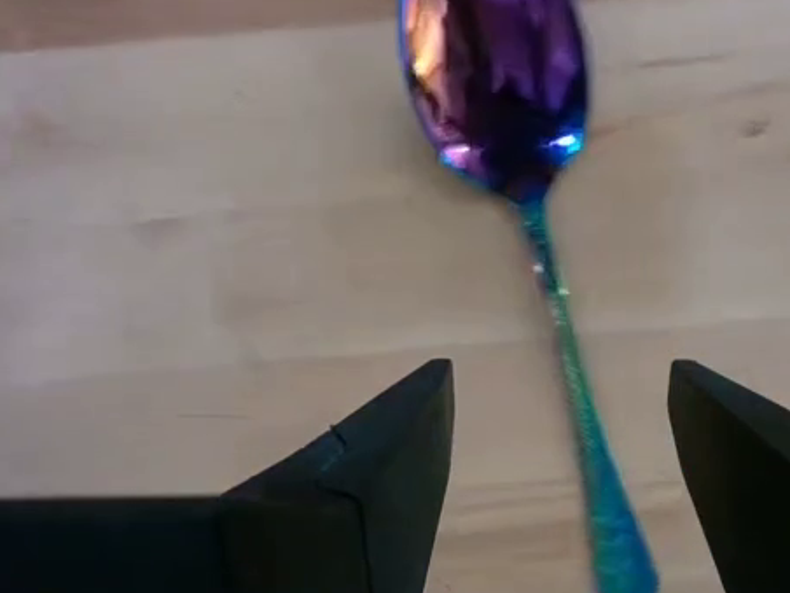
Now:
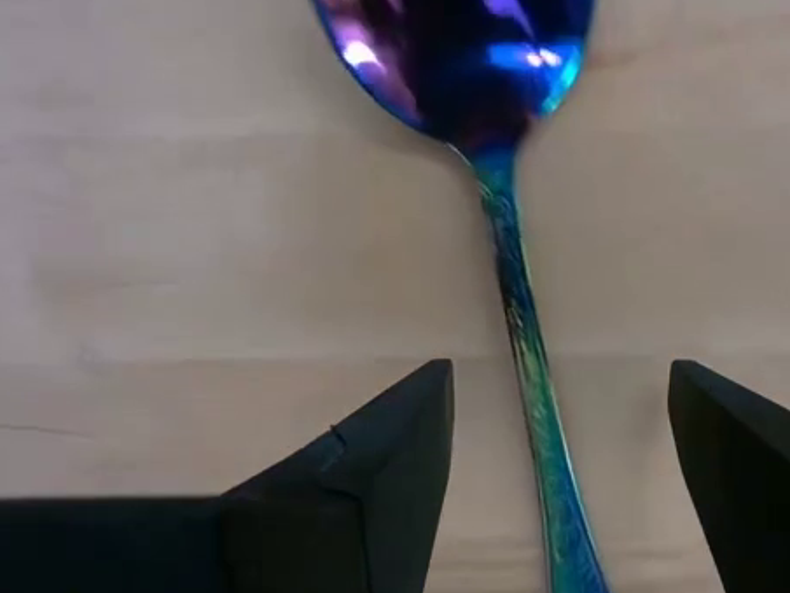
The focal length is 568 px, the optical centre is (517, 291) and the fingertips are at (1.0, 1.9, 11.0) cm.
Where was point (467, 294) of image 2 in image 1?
[518, 296]
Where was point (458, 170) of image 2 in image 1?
[507, 213]
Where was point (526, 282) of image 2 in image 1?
[561, 284]
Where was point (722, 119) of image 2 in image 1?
[681, 164]
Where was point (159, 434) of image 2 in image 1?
[300, 413]
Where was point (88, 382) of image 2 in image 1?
[251, 377]
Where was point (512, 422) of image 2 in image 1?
[553, 388]
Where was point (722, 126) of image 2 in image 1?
[682, 169]
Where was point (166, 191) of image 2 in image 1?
[306, 239]
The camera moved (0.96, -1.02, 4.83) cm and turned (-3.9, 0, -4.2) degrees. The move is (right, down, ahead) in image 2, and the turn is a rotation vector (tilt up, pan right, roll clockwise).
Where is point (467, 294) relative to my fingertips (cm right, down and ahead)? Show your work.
In image 1: (518, 296)
Lens distortion: small
Without the rotation = (518, 296) rotated by (3.9, 0, 4.2) degrees = (519, 257)
Shift in x = 519 - 467 = 52 px
Pixels from centre = 519 - 517 = 2 px
Depth = (focal length · move right - pixels from centre · move ahead) / shift = (568 · 0.96 - 2 · 4.83) / 52 = (545.28 - 9.66) / 52 = 535.62 / 52 = 10.3 cm
Right of the camera = (x - centre x) · depth / focal length = (467 - 517) · 10.3 / 568 = -0.9 cm
Down from the camera = (y - centre y) · depth / focal length = (294 - 291) · 10.3 / 568 = 0.1 cm
From the fingertips = (right, down, depth) - fingertips = (-0.9, 0.1, 10.3) - (1.0, 1.9, 11.0) = (-1.9, -1.8, -0.7) cm
If I closed now, would that point be between the fingertips? no
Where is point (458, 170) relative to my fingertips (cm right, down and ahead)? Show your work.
In image 1: (507, 213)
Lens distortion: small
Without the rotation = (507, 213) rotated by (3.9, 0, 4.2) degrees = (514, 173)
Shift in x = 514 - 458 = 56 px
Pixels from centre = 514 - 517 = -3 px
Depth = (focal length · move right - pixels from centre · move ahead) / shift = (568 · 0.96 - (-3) · 4.83) / 56 = (545.28 - (-14.49)) / 56 = 559.77 / 56 = 10.0 cm
Right of the camera = (x - centre x) · depth / focal length = (458 - 517) · 10.0 / 568 = -1.0 cm
Down from the camera = (y - centre y) · depth / focal length = (170 - 291) · 10.0 / 568 = -2.1 cm
From the fingertips = (right, down, depth) - fingertips = (-1.0, -2.1, 10.0) - (1.0, 1.9, 11.0) = (-2.0, -4.0, -1.0) cm
If I closed now, would that point be between the fingertips? no
